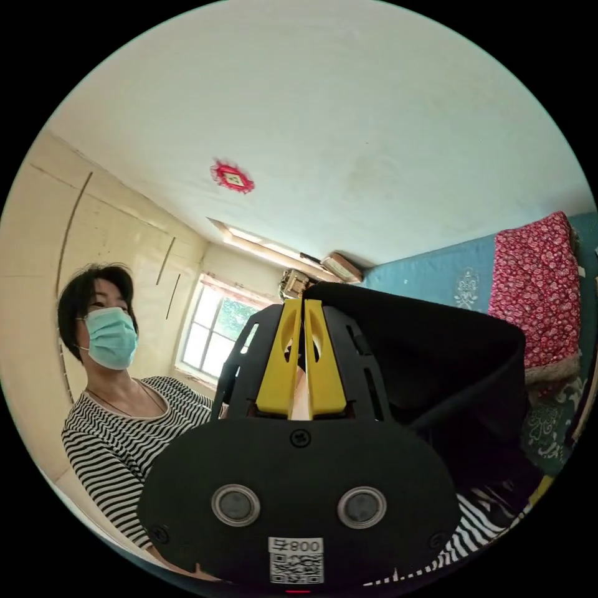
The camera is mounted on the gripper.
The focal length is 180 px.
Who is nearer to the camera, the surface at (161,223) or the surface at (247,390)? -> surface at (247,390)
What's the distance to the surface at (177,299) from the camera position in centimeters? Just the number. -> 287
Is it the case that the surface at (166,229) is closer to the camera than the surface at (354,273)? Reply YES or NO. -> NO
